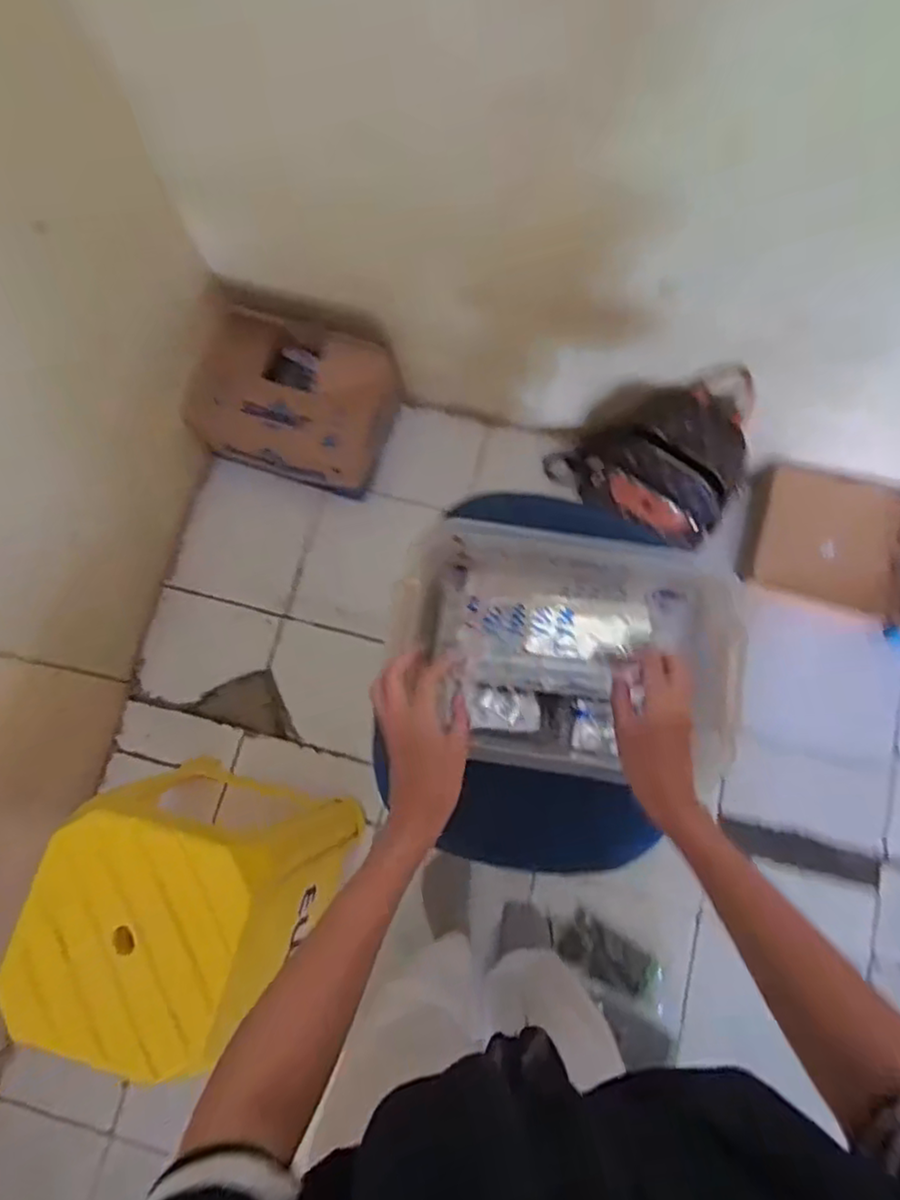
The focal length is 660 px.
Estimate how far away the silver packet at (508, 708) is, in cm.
70.4
